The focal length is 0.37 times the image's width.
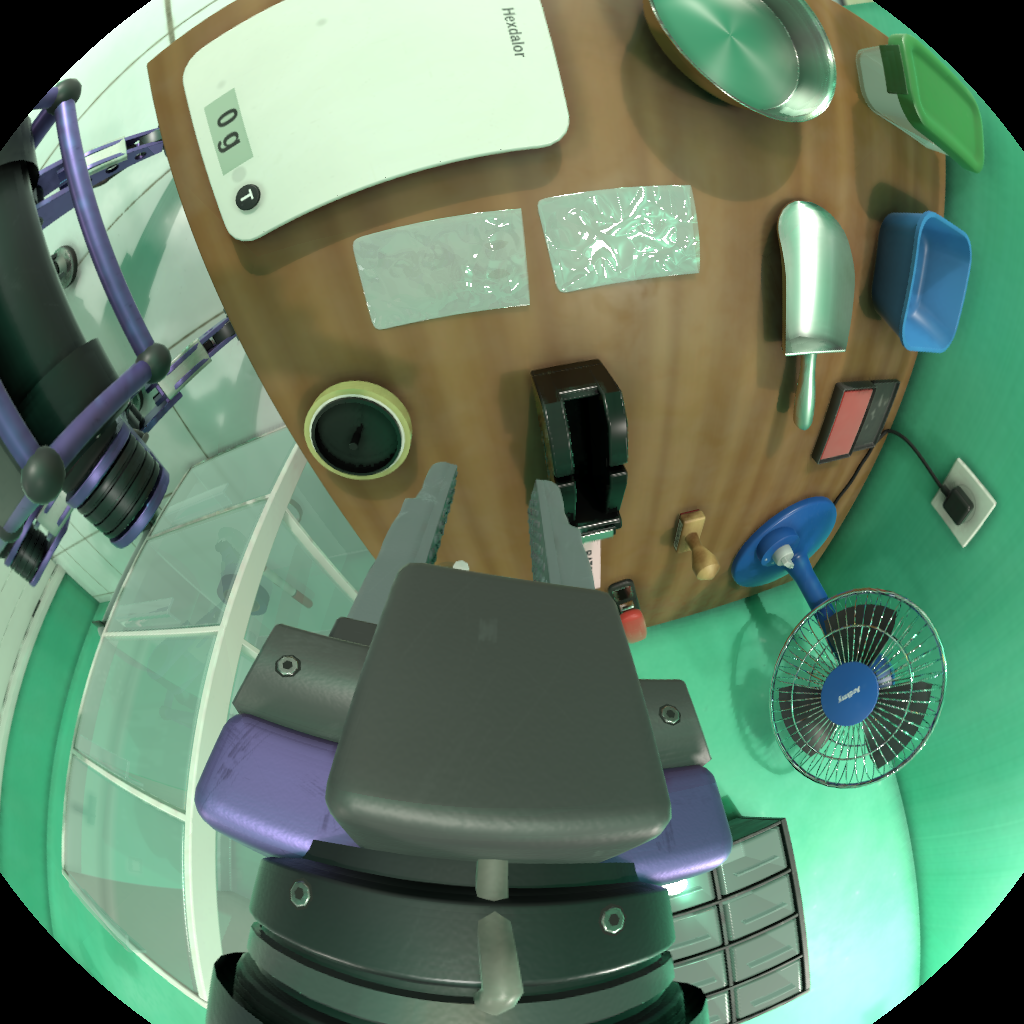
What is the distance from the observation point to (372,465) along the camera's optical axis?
29.0 centimetres

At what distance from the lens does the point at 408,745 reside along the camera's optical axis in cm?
2.7

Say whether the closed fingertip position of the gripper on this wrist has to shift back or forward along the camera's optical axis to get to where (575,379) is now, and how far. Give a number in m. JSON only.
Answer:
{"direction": "forward", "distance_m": 0.083}

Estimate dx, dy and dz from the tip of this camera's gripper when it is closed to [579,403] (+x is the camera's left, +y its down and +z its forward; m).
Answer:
(-0.061, -0.074, 0.115)

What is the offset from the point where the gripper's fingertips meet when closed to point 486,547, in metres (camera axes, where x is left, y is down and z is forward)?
(0.020, 0.050, 0.247)

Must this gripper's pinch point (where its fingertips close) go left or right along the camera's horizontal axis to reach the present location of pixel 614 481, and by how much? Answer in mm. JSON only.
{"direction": "right", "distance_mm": 84}

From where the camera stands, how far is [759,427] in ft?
1.081

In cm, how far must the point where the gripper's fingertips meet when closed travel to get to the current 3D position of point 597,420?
13.5

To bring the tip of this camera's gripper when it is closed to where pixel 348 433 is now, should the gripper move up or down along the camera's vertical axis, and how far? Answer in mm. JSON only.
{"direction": "up", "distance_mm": 49}

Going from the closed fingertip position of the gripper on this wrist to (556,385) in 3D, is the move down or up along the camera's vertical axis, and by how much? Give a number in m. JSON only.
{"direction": "up", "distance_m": 0.077}

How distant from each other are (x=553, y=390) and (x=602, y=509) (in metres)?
0.125

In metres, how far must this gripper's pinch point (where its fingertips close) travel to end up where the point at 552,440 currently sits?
0.090

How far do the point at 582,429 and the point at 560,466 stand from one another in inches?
2.43

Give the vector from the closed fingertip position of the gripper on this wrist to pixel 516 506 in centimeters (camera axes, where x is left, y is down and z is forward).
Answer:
(-1.3, 0.5, 20.6)

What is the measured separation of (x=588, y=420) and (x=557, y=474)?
2.58 inches

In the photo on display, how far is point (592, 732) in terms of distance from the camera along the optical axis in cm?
3.2

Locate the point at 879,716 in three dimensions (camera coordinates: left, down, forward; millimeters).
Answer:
(-447, 249, 251)

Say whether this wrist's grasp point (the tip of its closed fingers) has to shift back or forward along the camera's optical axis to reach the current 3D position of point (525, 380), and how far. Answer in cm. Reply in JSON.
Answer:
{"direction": "forward", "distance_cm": 10.9}

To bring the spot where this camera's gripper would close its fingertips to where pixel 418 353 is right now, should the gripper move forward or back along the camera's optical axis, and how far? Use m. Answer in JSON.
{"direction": "forward", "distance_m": 0.083}

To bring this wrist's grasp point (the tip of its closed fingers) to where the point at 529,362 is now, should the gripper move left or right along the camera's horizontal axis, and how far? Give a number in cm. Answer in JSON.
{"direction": "right", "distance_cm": 2.1}
